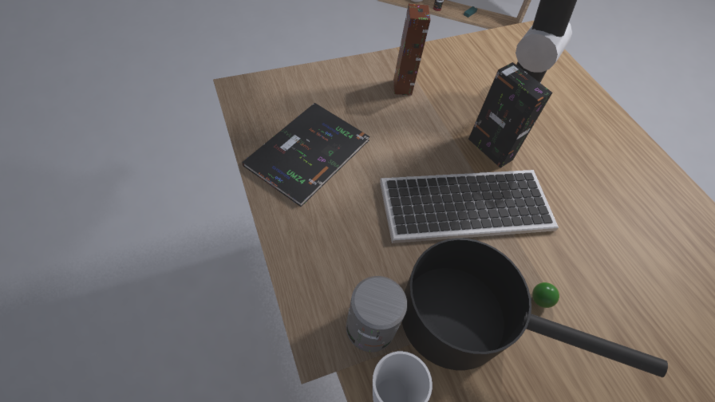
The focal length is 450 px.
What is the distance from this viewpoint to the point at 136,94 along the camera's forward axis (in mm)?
2080

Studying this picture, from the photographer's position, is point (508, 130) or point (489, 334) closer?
point (489, 334)

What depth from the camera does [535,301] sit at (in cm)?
71.4

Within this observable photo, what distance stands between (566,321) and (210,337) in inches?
45.80

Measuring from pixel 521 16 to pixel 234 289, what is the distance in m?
2.092

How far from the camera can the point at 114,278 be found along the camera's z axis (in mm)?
1582

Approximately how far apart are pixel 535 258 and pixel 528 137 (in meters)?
0.284

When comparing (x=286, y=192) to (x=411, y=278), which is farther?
(x=286, y=192)

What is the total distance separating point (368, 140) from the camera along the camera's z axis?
0.890 meters

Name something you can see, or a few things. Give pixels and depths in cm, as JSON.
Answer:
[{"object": "keyboard", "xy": [465, 206], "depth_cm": 80.5}, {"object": "can", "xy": [375, 313], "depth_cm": 58.1}, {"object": "book", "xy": [306, 153], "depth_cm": 84.5}, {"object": "box", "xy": [411, 48], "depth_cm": 87.4}]

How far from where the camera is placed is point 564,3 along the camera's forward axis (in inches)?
31.01

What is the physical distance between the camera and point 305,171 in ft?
2.696

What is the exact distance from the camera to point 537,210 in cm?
81.2

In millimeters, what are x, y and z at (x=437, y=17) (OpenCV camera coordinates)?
(466, -1065, 2627)

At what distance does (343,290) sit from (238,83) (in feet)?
1.674

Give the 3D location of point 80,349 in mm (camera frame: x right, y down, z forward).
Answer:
(-882, 475, 1442)

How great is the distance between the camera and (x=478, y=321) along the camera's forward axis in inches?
27.50

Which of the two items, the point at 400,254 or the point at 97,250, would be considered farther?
the point at 97,250
